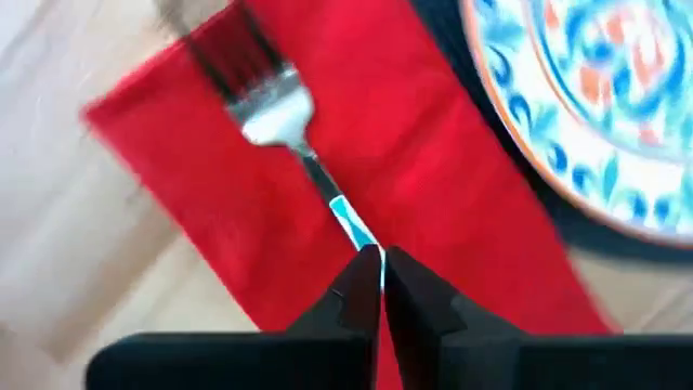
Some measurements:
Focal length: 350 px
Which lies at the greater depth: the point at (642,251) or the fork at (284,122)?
the point at (642,251)
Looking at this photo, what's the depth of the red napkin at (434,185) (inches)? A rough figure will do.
roughly 6in
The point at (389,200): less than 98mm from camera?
nope
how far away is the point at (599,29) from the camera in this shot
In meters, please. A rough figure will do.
roughly 0.13m
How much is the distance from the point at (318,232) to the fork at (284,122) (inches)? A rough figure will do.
roughly 2in
